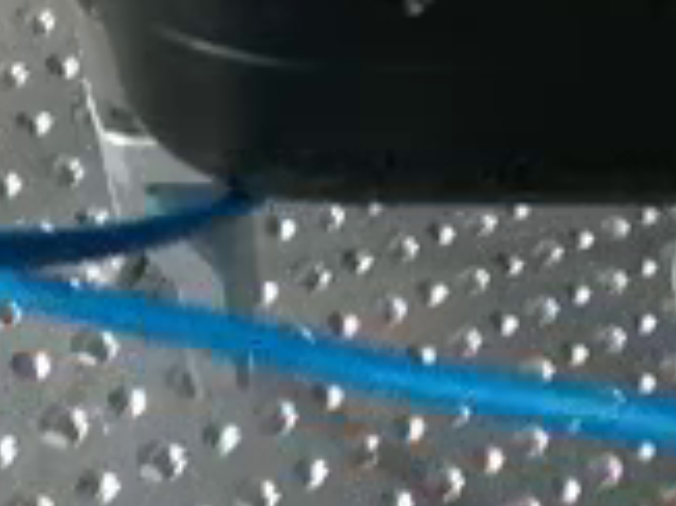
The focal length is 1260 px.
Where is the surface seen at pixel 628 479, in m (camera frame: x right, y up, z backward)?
(0.068, -0.053, -0.291)

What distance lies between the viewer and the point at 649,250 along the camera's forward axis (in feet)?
1.124

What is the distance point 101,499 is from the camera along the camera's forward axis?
237 mm

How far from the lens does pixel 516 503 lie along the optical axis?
0.273 m

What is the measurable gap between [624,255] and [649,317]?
0.064 feet

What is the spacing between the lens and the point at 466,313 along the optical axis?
30.2 centimetres

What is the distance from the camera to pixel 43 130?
0.283 m

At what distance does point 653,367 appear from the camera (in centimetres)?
31.7

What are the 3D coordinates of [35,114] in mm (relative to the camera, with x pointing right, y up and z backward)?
(-68, 31, -285)

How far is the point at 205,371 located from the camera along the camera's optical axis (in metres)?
0.262

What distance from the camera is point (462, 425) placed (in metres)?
0.281

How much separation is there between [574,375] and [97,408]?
11.9 cm

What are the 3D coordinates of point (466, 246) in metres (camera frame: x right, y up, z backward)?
(0.032, 0.002, -0.316)

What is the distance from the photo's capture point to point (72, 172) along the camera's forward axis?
0.281m
